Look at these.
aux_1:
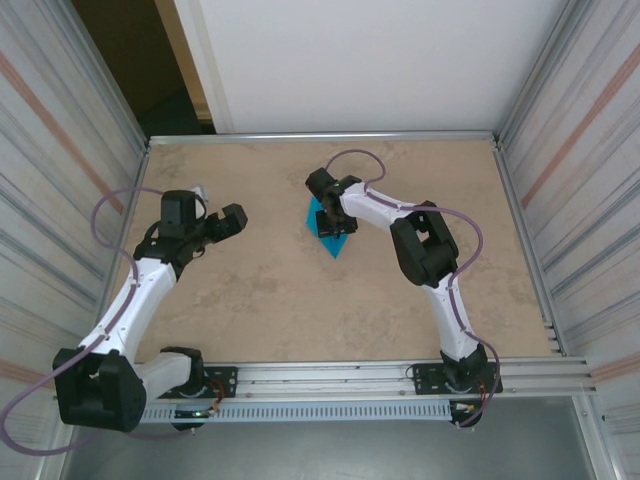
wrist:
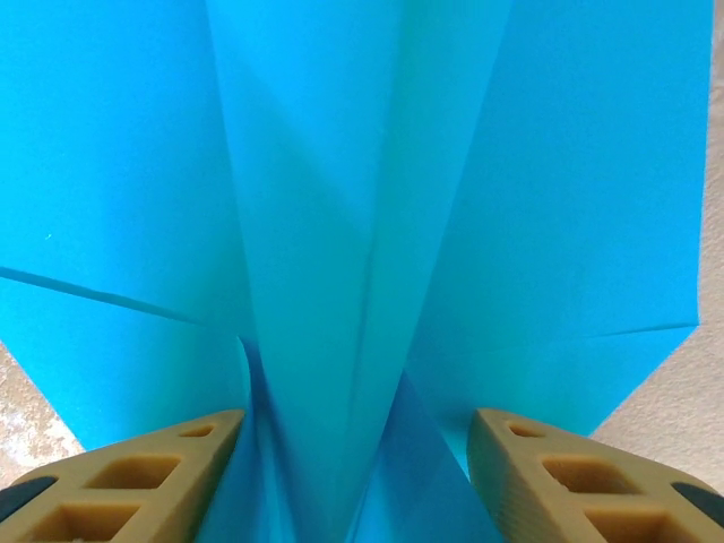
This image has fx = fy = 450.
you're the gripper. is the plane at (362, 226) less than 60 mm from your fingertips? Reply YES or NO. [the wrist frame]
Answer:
YES.
